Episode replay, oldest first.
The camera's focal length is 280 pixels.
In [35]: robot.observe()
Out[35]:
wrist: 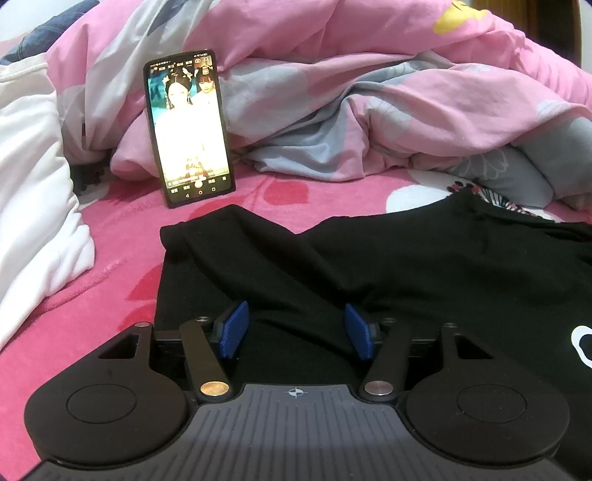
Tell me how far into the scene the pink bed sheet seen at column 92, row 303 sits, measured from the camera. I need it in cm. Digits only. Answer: 15.2
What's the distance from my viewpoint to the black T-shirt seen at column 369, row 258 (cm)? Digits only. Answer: 15.7
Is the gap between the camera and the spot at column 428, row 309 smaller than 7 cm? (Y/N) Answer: N
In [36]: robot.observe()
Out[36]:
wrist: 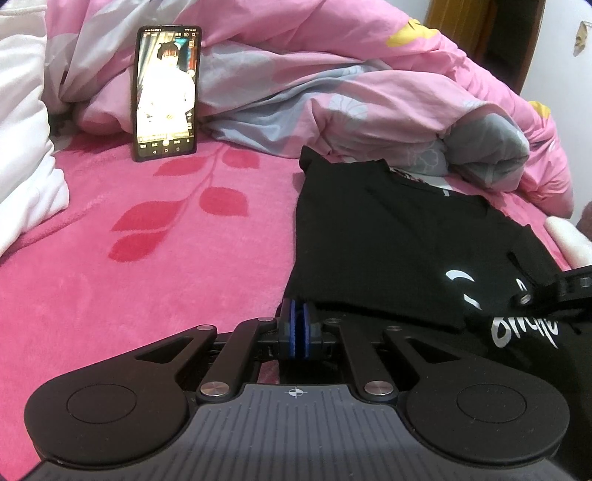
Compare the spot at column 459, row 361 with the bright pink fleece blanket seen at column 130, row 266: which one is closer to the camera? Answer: spot at column 459, row 361
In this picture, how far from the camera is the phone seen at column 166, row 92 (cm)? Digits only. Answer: 23.8
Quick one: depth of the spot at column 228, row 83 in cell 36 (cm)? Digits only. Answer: 26.8
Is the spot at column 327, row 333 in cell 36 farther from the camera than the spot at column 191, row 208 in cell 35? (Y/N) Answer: N
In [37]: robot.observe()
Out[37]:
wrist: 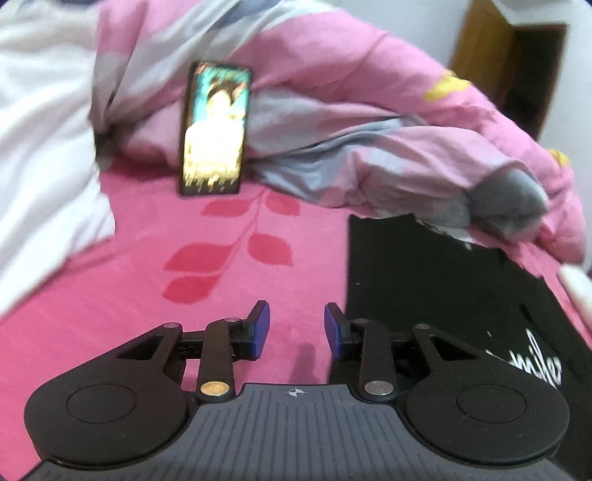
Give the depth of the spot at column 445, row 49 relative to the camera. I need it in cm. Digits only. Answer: 160.7
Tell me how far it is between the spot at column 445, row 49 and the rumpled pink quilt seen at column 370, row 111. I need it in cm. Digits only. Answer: 222.4
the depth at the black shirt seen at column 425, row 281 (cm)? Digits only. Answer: 25.4
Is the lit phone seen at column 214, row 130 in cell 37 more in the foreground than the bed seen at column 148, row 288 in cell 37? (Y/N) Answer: N
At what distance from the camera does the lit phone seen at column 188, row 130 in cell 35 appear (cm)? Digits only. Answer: 23.7
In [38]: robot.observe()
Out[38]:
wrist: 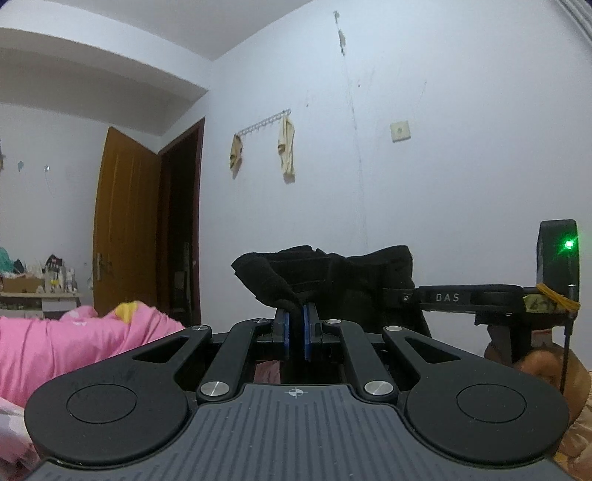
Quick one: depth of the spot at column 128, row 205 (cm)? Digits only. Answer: 197.5
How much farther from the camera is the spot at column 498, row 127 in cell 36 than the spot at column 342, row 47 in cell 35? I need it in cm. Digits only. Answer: 7.1
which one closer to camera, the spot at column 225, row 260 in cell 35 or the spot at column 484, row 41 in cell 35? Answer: spot at column 225, row 260 in cell 35
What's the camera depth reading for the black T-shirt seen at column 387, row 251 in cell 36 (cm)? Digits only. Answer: 19.9
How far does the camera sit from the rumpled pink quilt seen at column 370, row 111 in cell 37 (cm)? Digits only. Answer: 32.5
